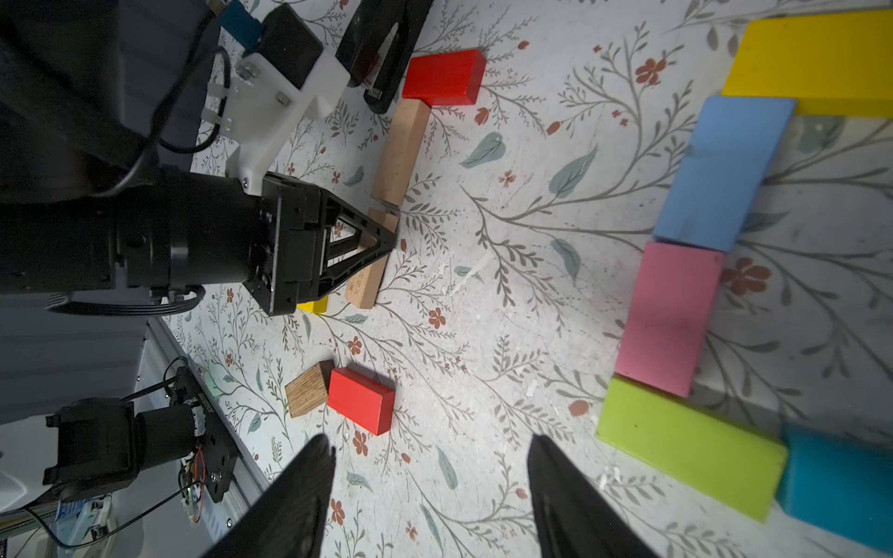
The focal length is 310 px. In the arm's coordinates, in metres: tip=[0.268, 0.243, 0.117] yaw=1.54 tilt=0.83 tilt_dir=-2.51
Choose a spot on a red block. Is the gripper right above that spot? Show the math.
Red block: pixel (444, 78)
Going straight down, the gripper lands at: (537, 392)
Gap right in the picture ≈ -0.049 m
Gap up in the picture ≈ 0.199 m
Picture right, in the arm's axes = (cos(yaw), sin(yaw)) = (cos(1.54), sin(1.54)) = (0.031, 1.000)
Picture up, in the arm's axes = (-sin(yaw), cos(yaw)) = (-1.000, 0.031)
Move = gap right · picture right + gap up · picture up = -0.049 · (0.031, 1.000) + 0.199 · (-1.000, 0.031) = (-0.201, -0.043) m
Goal = tip + move = (0.268, 0.243) + (-0.201, -0.043) = (0.067, 0.200) m
Length of the move = √((-0.201)² + (-0.043)²) = 0.206 m
Lined up (within 0.02 m)? 0.206 ≥ 0.02, so no
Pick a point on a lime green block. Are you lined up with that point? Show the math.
Lime green block: pixel (717, 456)
Going straight down, the gripper lands at: (537, 392)
Gap right in the picture ≈ 0.076 m
Gap up in the picture ≈ -0.013 m
Picture right, in the arm's axes = (cos(yaw), sin(yaw)) = (cos(1.54), sin(1.54)) = (0.031, 1.000)
Picture up, in the arm's axes = (-sin(yaw), cos(yaw)) = (-1.000, 0.031)
Move = gap right · picture right + gap up · picture up = 0.076 · (0.031, 1.000) + (-0.013) · (-1.000, 0.031) = (0.015, 0.076) m
Goal = tip + move = (0.268, 0.243) + (0.015, 0.076) = (0.283, 0.319) m
Length of the move = √(0.015² + 0.076²) = 0.077 m
Lined up (within 0.02 m)? 0.077 ≥ 0.02, so no
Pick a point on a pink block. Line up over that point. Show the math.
Pink block: pixel (677, 282)
Going straight down, the gripper lands at: (537, 392)
Gap right in the picture ≈ 0.069 m
Gap up in the picture ≈ 0.054 m
Picture right, in the arm's axes = (cos(yaw), sin(yaw)) = (cos(1.54), sin(1.54)) = (0.031, 1.000)
Picture up, in the arm's axes = (-sin(yaw), cos(yaw)) = (-1.000, 0.031)
Move = gap right · picture right + gap up · picture up = 0.069 · (0.031, 1.000) + 0.054 · (-1.000, 0.031) = (-0.052, 0.071) m
Goal = tip + move = (0.268, 0.243) + (-0.052, 0.071) = (0.216, 0.314) m
Length of the move = √((-0.052)² + 0.071²) = 0.088 m
Lined up already (within 0.02 m)? 0.088 ≥ 0.02, so no
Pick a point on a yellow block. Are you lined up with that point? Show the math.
Yellow block: pixel (795, 53)
Going straight down, the gripper lands at: (537, 392)
Gap right in the picture ≈ 0.115 m
Gap up in the picture ≈ 0.137 m
Picture right, in the arm's axes = (cos(yaw), sin(yaw)) = (cos(1.54), sin(1.54)) = (0.031, 1.000)
Picture up, in the arm's axes = (-sin(yaw), cos(yaw)) = (-1.000, 0.031)
Move = gap right · picture right + gap up · picture up = 0.115 · (0.031, 1.000) + 0.137 · (-1.000, 0.031) = (-0.133, 0.119) m
Goal = tip + move = (0.268, 0.243) + (-0.133, 0.119) = (0.135, 0.362) m
Length of the move = √((-0.133)² + 0.119²) = 0.178 m
Lined up (within 0.02 m)? 0.178 ≥ 0.02, so no
